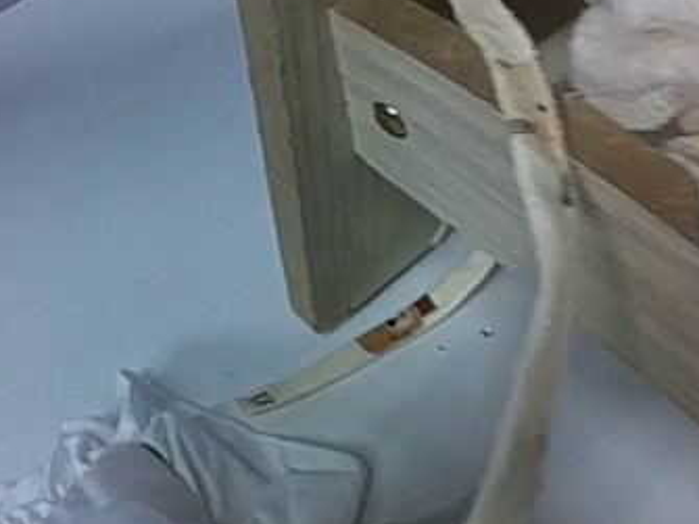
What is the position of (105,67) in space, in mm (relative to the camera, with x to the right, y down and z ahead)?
(-124, -100, 344)

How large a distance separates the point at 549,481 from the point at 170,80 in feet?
0.813

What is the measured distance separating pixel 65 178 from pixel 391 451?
18.6 centimetres

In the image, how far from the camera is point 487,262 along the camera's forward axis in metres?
0.262

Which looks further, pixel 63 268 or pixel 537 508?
pixel 63 268

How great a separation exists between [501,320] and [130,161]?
0.562ft

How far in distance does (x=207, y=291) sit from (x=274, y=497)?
8.5cm

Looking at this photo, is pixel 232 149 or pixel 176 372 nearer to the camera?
pixel 176 372

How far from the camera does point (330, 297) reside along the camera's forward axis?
234 millimetres

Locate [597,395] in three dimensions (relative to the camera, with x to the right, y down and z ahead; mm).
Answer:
(84, 45, 230)

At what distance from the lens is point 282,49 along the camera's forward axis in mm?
150

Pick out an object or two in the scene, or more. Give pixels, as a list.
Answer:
- cushion tie string [537, 330]

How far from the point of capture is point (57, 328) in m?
0.254

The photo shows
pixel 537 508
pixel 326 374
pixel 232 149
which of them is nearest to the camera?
pixel 537 508

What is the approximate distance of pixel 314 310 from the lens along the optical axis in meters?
0.233

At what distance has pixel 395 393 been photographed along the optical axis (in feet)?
0.770

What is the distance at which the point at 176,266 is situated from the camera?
26.8 cm

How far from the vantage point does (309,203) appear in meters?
0.193
